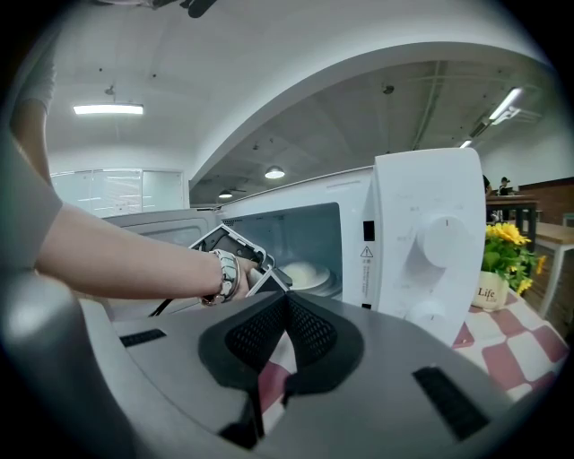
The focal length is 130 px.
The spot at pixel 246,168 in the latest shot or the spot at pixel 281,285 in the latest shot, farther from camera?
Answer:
the spot at pixel 246,168 in the latest shot
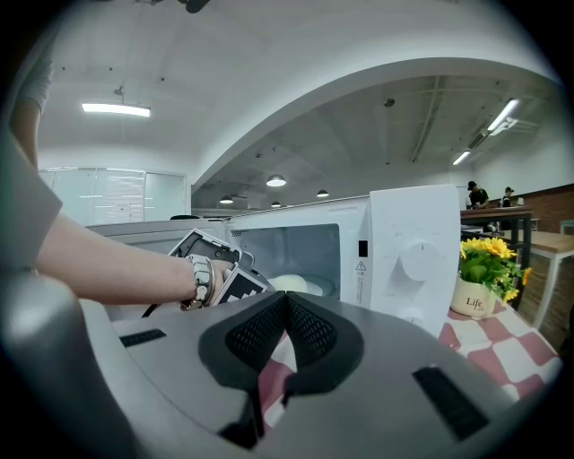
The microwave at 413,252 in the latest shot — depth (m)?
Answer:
0.11 m
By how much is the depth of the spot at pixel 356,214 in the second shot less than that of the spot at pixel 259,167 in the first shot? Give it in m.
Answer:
4.14 m
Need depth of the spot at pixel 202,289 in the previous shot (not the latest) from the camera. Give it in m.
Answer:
0.12 m
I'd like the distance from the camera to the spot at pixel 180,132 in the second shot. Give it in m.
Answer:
2.36 m
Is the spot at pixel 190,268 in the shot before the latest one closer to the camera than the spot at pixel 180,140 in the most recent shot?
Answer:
yes
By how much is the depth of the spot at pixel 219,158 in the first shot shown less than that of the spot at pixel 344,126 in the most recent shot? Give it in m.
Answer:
0.41 m
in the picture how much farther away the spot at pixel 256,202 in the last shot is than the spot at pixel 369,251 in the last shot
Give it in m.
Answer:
5.71 m
